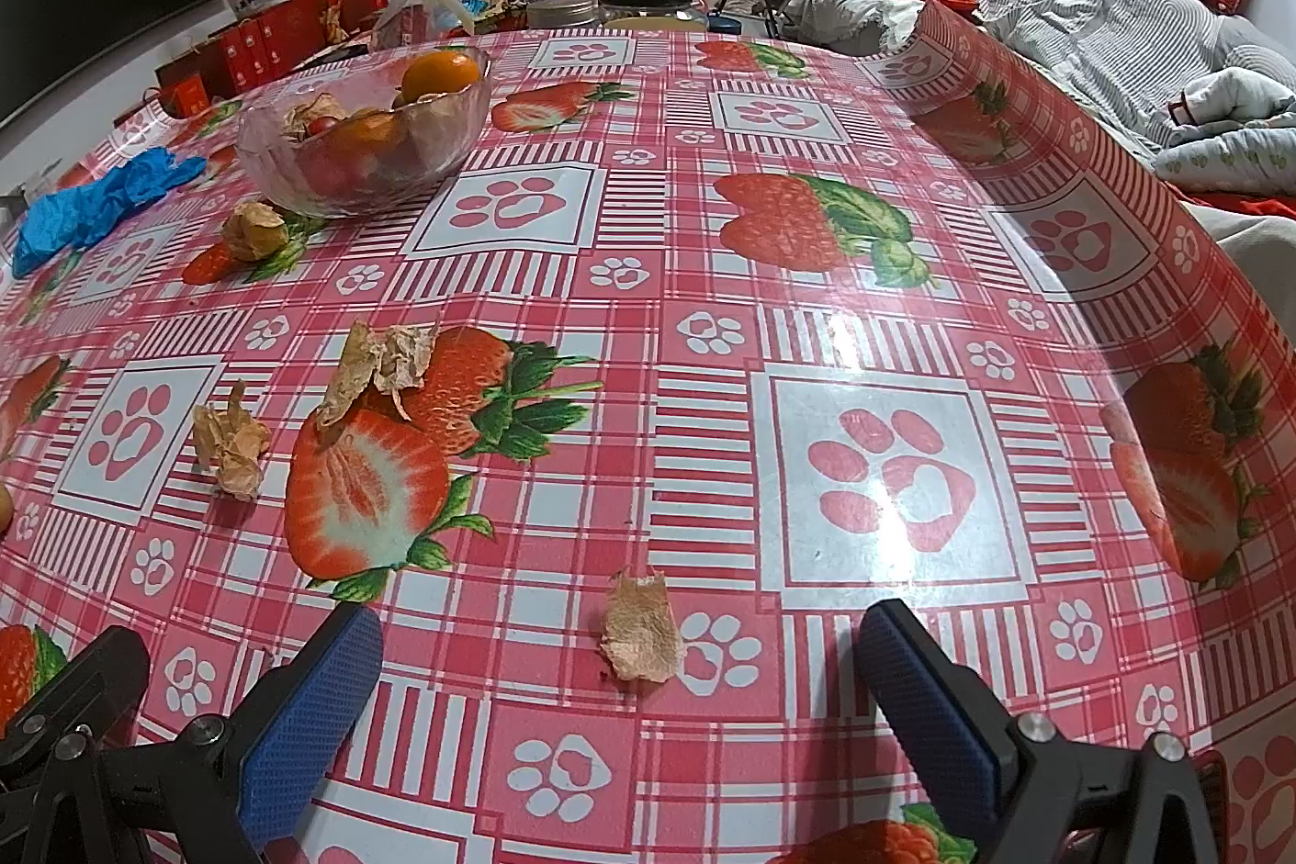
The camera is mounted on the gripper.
Would you mind estimating how wide the single husk scrap is? Answer in inches. Reply in plain English. Edge to edge, the single husk scrap spans 0.6 in.
What's the range from the camera to the single husk scrap? Answer in inches. Reply in plain English. The single husk scrap lies at roughly 4.5 in from the camera.
